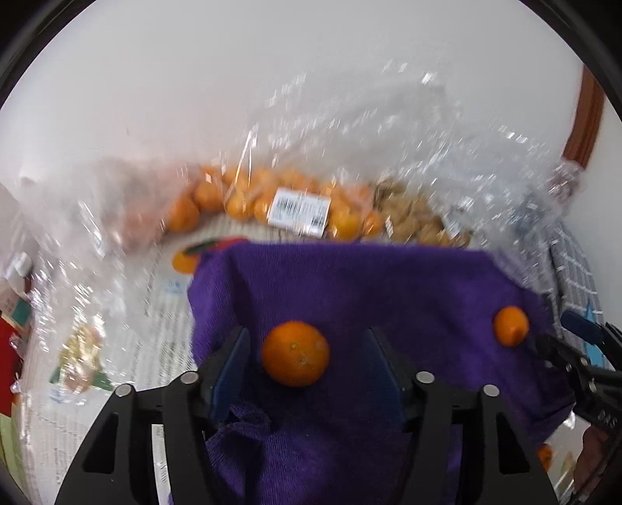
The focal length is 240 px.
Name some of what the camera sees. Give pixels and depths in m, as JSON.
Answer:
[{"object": "orange", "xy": [296, 352], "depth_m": 0.133}, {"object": "purple towel", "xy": [350, 284], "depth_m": 0.198}, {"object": "label", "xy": [300, 211], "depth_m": 0.229}]

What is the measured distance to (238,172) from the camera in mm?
232

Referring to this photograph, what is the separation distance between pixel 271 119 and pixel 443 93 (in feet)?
0.788

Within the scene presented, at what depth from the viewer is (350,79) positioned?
193 mm

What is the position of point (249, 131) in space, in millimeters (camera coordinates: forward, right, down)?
(216, -61, -145)

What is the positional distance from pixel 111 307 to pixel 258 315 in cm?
14.1

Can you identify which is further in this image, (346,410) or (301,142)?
(301,142)

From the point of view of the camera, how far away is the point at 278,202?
0.232 metres

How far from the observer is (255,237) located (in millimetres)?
239

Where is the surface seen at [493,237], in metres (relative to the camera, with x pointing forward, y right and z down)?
(0.211, 0.212, -0.036)

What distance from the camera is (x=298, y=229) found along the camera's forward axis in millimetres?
231

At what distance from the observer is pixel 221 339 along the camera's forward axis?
0.133 m

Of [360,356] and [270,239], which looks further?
[270,239]

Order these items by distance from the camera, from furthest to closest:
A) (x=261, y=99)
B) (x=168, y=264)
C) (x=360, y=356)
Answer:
1. (x=261, y=99)
2. (x=168, y=264)
3. (x=360, y=356)

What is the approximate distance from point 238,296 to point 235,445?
0.332 feet

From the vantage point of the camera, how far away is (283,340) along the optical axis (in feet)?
0.445

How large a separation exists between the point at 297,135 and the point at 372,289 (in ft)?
0.574

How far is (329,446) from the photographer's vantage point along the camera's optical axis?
12.1cm
